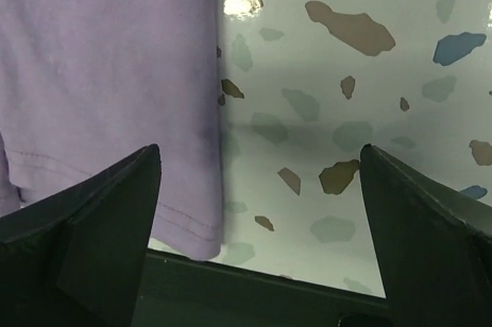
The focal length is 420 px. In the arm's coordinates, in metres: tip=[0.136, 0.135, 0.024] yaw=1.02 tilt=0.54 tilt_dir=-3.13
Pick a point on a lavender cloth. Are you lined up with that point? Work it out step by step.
Lavender cloth: pixel (77, 61)
Spot straight below the gripper: (273, 132)
Error right in the picture ≈ -0.086 m
Error up in the picture ≈ 0.022 m
Picture right, in the arm's axes = (cos(yaw), sin(yaw)) = (cos(1.02), sin(1.02)) = (0.523, 0.852)
Picture up, in the arm's axes = (-sin(yaw), cos(yaw)) = (-0.852, 0.523)
Move = error right × picture right + error up × picture up = -0.086 × (0.523, 0.852) + 0.022 × (-0.852, 0.523) = (-0.064, -0.062) m
Target = tip + move = (0.136, 0.135) + (-0.064, -0.062) = (0.072, 0.073) m
Distance to move = √((-0.064)² + (-0.062)²) = 0.089 m
Lined up (within 0.02 m)? 0.089 ≥ 0.02, so no
